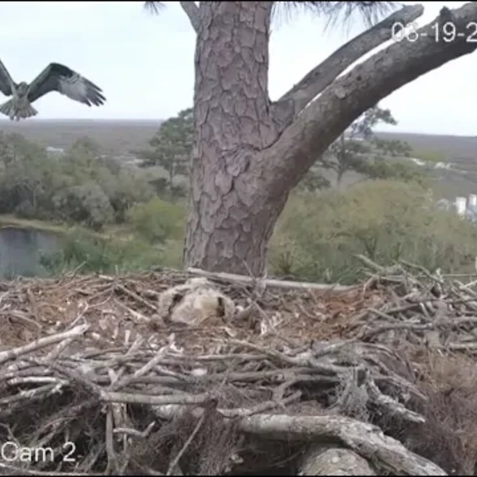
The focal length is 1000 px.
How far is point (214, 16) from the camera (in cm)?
427.7
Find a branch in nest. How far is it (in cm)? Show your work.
Position in the image: (345, 434)
Edge pixels: (242, 419), (445, 472)
Span in the image = sqrt((445 - 242)^2 + (472 - 419)^2) = 210 px
Actual span ≈ 62.4 cm
Distance from the camera = focal length * actual span / span in the image = 1000 * 62.4 / 210 = 297.1 cm
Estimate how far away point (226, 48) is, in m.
4.283
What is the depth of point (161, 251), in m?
5.302
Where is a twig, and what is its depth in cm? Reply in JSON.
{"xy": [28, 348], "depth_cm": 344.7}
